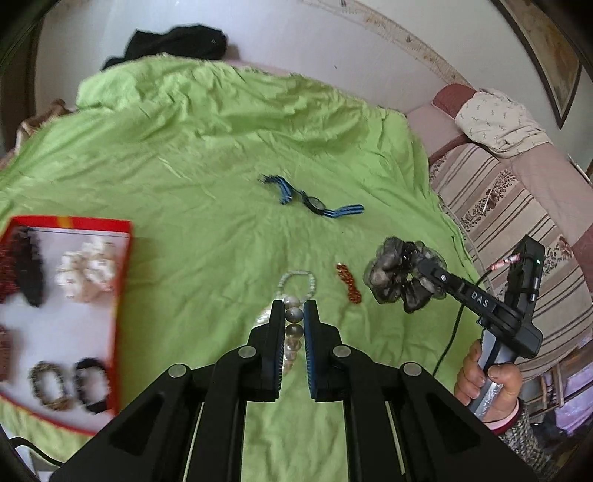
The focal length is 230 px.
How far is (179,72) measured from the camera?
1.334ft

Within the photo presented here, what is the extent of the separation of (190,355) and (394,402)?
21.3 centimetres

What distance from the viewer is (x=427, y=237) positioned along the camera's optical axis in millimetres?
507

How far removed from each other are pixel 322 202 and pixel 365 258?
150 mm

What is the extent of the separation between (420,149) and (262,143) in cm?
54.6

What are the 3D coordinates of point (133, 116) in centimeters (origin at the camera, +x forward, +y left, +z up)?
(36.1, 37.2, 30.4)

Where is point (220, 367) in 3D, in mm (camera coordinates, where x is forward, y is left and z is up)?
(69, 26, -42)

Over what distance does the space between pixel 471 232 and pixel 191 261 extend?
2.314 ft

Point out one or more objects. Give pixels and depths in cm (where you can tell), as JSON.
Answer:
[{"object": "green sheet", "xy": [208, 207], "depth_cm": 34.4}, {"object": "white pearl bracelet", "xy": [293, 314]}, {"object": "pale green bead bracelet", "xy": [297, 283]}, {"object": "blue striped watch", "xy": [312, 202], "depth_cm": 44.2}, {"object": "black garment", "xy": [174, 42]}, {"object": "red-rimmed white tray", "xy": [122, 260], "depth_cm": 21.1}]

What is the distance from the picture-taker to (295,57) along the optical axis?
23.89 inches

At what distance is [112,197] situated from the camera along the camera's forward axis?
0.921 ft

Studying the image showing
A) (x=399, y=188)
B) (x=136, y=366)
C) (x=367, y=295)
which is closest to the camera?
(x=136, y=366)

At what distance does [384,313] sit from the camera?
333 millimetres

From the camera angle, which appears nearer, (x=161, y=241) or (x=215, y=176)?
(x=161, y=241)

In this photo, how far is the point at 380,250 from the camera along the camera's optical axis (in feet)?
0.88

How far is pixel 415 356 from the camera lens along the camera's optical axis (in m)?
0.29

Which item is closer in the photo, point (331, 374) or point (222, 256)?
point (331, 374)

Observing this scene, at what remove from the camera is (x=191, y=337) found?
0.713 feet
